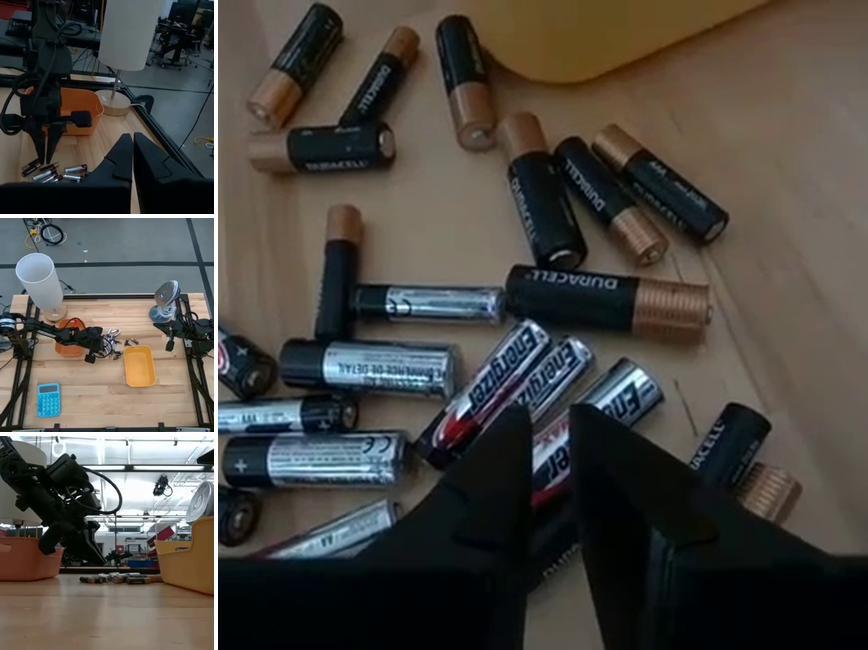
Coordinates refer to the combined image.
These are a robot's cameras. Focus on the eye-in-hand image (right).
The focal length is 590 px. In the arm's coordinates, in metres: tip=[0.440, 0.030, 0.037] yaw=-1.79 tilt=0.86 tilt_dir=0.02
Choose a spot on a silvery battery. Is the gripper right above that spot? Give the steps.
Silvery battery: at (616, 392)
Spot straight below the gripper: (567, 474)
Offset right in the picture ≈ 0.014 m
Offset up in the picture ≈ 0.015 m
Picture right, in the arm's axes = (cos(yaw), sin(yaw)) = (cos(-1.79), sin(-1.79)) = (-0.217, -0.976)
Picture up, in the arm's axes = (-sin(yaw), cos(yaw)) = (0.976, -0.217)
Move = offset right × picture right + offset up × picture up = 0.014 × (-0.217, -0.976) + 0.015 × (0.976, -0.217) = (0.012, -0.017) m
Target = tip + move = (0.440, 0.030) + (0.012, -0.017) = (0.452, 0.013) m
Length of the move = √(0.012² + (-0.017)²) = 0.021 m
Lined up (within 0.02 m)? 0.021 ≥ 0.02, so no
